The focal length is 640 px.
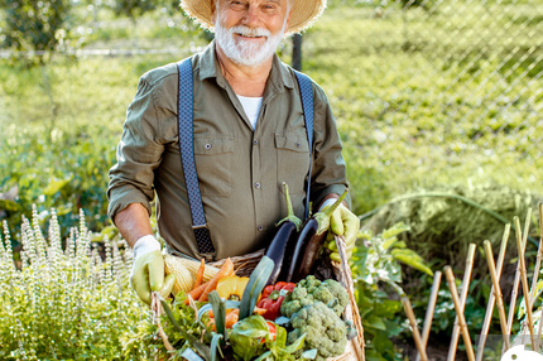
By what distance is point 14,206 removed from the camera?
3.55m

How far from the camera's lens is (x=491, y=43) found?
8818 mm

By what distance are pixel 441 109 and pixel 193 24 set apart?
2.88 meters

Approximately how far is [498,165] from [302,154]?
3524mm

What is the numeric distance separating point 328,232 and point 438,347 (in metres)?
1.82

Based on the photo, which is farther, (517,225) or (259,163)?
(259,163)

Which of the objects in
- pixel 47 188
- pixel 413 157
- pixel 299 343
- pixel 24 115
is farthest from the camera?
pixel 24 115

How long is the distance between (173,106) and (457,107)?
529 centimetres

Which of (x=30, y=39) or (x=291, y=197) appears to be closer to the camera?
(x=291, y=197)

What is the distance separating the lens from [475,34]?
934 centimetres

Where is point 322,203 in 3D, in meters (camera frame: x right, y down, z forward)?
(0.18, 0.08, 2.22)

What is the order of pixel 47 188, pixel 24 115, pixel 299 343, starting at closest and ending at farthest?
pixel 299 343 < pixel 47 188 < pixel 24 115

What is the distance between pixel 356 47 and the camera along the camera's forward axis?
32.0ft

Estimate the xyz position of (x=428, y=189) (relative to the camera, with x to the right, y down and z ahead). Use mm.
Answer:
(972, 59, 3974)

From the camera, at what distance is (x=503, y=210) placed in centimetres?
360

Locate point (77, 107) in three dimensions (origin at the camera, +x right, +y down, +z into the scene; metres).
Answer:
(-2.31, -0.87, 7.70)

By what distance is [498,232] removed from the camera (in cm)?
349

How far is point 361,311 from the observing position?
288cm

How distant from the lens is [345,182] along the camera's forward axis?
7.61 ft

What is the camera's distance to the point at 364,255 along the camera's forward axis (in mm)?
2938

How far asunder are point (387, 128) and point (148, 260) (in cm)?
522

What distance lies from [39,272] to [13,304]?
147 millimetres

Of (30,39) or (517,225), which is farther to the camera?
(30,39)
